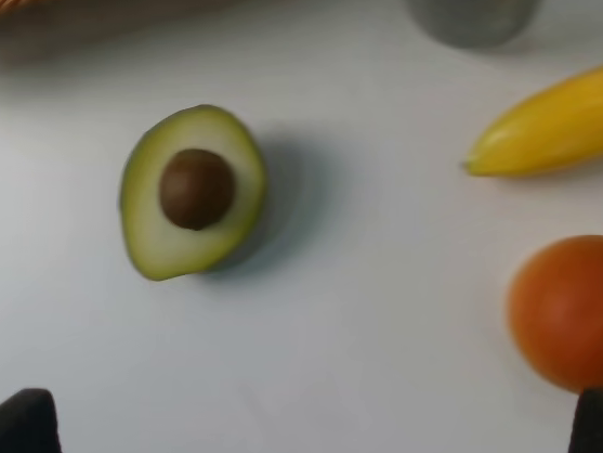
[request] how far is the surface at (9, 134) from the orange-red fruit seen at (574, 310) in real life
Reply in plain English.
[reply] The segment joining the orange-red fruit seen at (574, 310) and the surface at (9, 134) has a length of 31.0 centimeters.
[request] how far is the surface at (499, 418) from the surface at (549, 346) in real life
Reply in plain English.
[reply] The segment joining the surface at (549, 346) and the surface at (499, 418) has a length of 7.1 centimeters.
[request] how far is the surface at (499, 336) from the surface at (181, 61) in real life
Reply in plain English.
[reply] The segment joining the surface at (181, 61) and the surface at (499, 336) has a length of 22.3 centimeters.
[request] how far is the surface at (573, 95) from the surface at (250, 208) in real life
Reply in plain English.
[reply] The segment joining the surface at (250, 208) and the surface at (573, 95) has a length of 15.6 centimeters.
